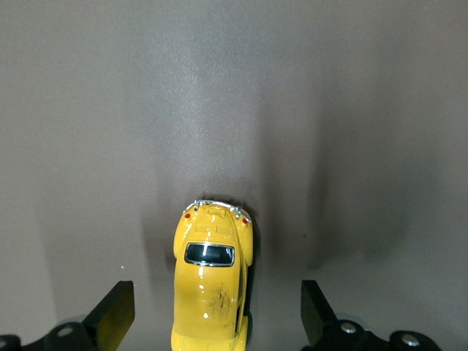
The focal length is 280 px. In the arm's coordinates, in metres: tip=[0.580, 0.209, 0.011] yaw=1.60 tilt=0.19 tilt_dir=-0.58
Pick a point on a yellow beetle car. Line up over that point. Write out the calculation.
Yellow beetle car: at (213, 238)
Where the gripper would land: (218, 285)
Error right in the image ~ 0.001 m
Error up in the image ~ 0.036 m
Image right, in the arm's axes = (cos(yaw), sin(yaw)) = (cos(1.60), sin(1.60)) = (-0.029, 1.000)
Image up, in the arm's axes = (-sin(yaw), cos(yaw)) = (-1.000, -0.029)
Move = error right * image right + error up * image up = 0.001 * (-0.029, 1.000) + 0.036 * (-1.000, -0.029) = (-0.036, 0.000) m
Target = tip + move = (0.580, 0.209) + (-0.036, 0.000) = (0.544, 0.209) m
Length of the move = sqrt((-0.036)**2 + 0.000**2) = 0.036 m
Already lined up (within 0.02 m)? 0.036 >= 0.02, so no
